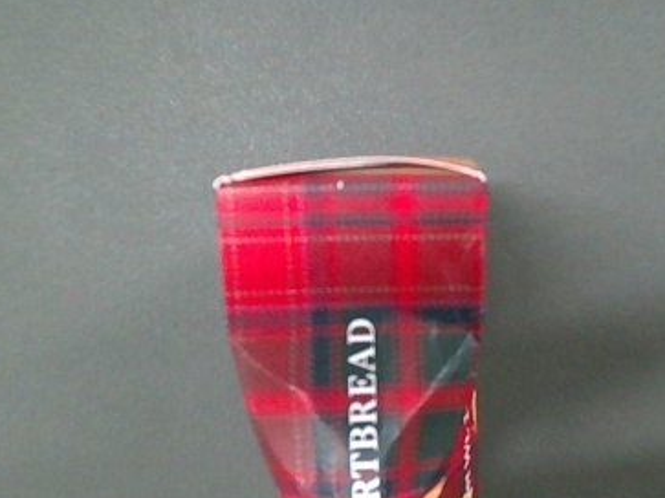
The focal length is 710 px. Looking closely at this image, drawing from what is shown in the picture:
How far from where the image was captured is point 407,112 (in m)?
0.239

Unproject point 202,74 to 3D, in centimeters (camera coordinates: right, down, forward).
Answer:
(-4.2, -5.7, 24.9)

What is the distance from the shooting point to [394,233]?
0.113 meters

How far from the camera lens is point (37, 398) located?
0.261 m

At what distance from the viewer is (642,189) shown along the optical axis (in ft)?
0.748

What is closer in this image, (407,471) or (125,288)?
(407,471)

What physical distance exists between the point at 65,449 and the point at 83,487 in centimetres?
1.5

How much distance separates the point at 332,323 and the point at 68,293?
171 mm

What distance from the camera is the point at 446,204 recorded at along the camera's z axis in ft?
0.373

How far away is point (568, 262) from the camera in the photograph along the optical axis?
232mm

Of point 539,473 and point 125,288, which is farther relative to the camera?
point 125,288

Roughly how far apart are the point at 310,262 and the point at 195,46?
157 mm

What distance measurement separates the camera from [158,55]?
0.824 feet

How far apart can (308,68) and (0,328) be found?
14.0 cm

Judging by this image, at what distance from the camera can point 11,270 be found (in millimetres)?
261

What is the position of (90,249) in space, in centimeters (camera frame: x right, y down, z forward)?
(-8.2, 0.1, 25.6)

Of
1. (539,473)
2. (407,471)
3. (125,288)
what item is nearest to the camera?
(407,471)

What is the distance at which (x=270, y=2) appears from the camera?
245 mm

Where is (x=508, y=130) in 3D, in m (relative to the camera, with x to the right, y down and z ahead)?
(0.058, -0.039, 0.234)

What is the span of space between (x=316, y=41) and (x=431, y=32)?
3.8 cm

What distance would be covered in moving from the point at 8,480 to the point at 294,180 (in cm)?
20.7

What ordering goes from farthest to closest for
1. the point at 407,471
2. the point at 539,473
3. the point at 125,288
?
the point at 125,288 > the point at 539,473 > the point at 407,471

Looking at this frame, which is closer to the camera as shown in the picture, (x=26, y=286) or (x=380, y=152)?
(x=380, y=152)
